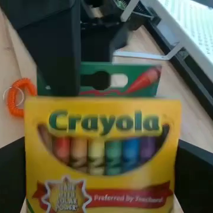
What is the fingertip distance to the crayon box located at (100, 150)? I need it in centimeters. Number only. 2.7
